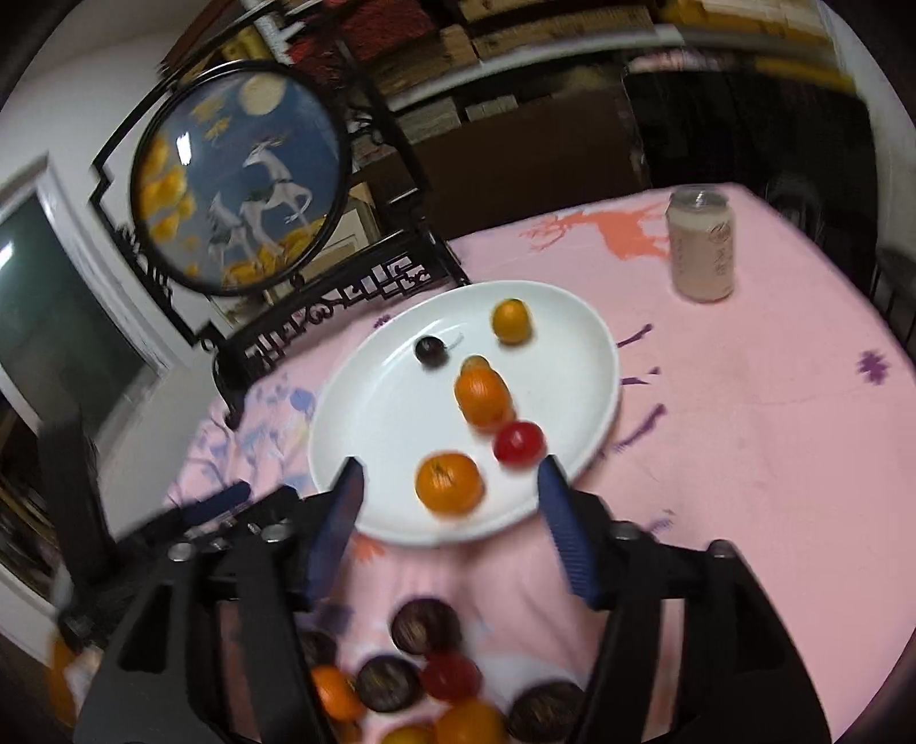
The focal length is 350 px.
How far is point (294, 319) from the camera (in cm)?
44.6
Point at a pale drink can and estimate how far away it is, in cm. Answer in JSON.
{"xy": [701, 252], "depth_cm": 22.2}
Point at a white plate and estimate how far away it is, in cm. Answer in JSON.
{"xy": [378, 423], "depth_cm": 30.7}
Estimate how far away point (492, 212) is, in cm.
101.7
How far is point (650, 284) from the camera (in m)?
0.297
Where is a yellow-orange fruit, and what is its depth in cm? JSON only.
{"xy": [512, 320], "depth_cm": 29.0}
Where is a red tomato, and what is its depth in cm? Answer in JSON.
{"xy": [518, 443], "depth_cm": 20.7}
